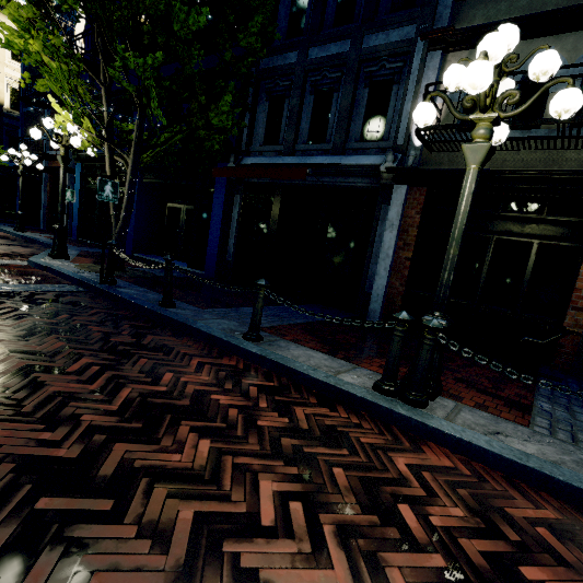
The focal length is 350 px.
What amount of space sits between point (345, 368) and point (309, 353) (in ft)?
1.85

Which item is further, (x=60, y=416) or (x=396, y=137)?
(x=396, y=137)

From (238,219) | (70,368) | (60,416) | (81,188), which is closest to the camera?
(60,416)

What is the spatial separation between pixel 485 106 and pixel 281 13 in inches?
394

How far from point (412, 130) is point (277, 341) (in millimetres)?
5966

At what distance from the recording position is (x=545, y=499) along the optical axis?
7.91 feet

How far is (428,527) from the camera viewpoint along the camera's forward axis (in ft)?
6.43

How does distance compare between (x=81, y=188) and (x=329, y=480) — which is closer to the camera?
(x=329, y=480)

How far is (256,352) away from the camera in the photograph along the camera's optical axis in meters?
4.25

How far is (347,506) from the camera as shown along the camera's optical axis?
79.9 inches

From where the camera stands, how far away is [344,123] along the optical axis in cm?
887

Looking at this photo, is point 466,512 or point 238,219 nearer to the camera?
point 466,512

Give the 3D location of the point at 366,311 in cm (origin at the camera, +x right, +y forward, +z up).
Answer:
(184, 843, -51)

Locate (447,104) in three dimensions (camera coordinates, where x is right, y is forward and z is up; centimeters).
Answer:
(163, 370, 192)

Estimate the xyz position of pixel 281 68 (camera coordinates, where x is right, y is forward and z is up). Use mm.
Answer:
(-257, 10074, 6128)

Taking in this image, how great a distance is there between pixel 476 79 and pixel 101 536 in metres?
3.96

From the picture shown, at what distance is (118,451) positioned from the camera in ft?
7.32

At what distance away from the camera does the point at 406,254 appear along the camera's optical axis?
7.77 meters

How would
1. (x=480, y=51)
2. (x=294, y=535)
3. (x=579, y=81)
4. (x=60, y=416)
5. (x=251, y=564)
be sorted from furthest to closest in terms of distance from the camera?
(x=579, y=81)
(x=480, y=51)
(x=60, y=416)
(x=294, y=535)
(x=251, y=564)

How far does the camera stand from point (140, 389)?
313 cm

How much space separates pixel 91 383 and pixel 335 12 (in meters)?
10.8

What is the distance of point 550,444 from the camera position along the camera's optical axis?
299cm

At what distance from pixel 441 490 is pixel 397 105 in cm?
830
